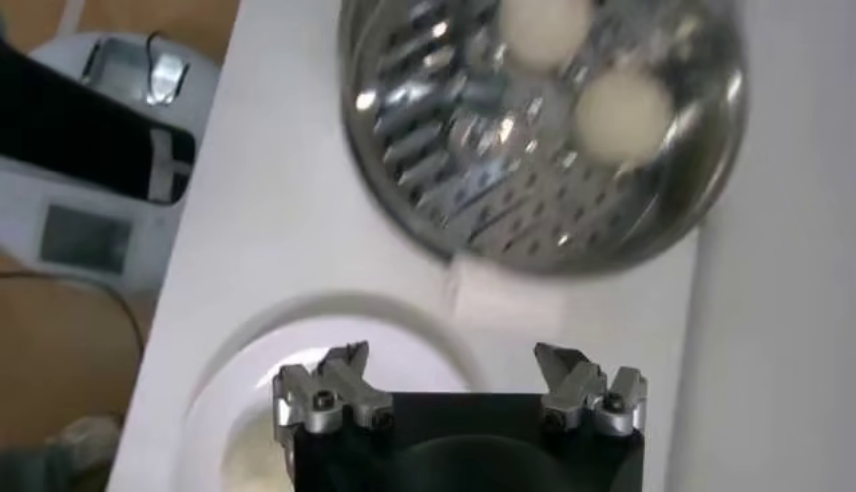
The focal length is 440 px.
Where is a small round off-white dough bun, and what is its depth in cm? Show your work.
Pixel: (545, 26)
Edge pixels: (502, 35), (586, 35)
Size in the image = 586 - 502 = 84 px
Actual size ≈ 7.2 cm
Depth = focal length * actual size / size in the image = 440 * 7.2 / 84 = 37.7 cm
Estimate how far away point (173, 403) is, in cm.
44.2
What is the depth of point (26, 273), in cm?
103.9
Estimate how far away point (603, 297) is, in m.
0.518
